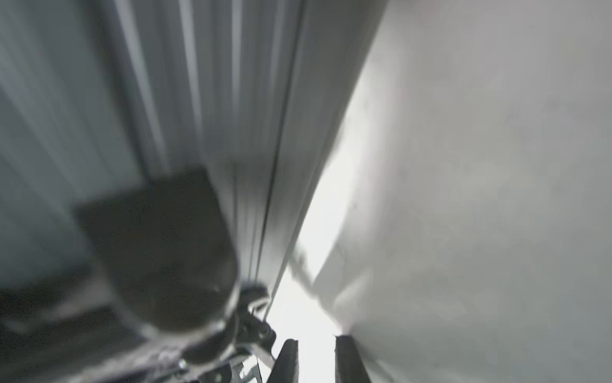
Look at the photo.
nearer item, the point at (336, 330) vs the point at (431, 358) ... The point at (431, 358).
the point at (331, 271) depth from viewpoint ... 10.7 cm.
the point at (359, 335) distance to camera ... 10.4 cm.
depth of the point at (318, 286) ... 12.1 cm.
